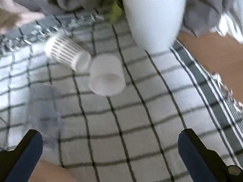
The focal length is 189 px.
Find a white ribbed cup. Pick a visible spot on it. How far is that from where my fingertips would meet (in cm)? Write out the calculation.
Where the fingertips would meet: pixel (110, 131), depth ≈ 12.9 cm
White ribbed cup: pixel (66, 51), depth ≈ 40.7 cm
Ahead = object depth - fingertip depth = 40.7 - 12.9 = 27.8 cm
Right of the fingertips ≈ -9.6 cm
Down from the fingertips ≈ -9.8 cm
Distance = √(ahead² + right² + down²) = √(27.8² + (-9.6)² + (-9.8)²) = 31.0 cm
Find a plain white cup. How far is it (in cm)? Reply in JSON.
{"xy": [106, 76], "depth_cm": 35.1}
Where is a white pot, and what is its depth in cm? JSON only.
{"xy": [155, 16], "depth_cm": 34.9}
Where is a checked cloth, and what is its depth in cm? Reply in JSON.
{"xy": [138, 160], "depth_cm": 29.5}
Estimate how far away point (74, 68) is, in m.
0.41
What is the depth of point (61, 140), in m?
0.34
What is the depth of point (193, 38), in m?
0.46
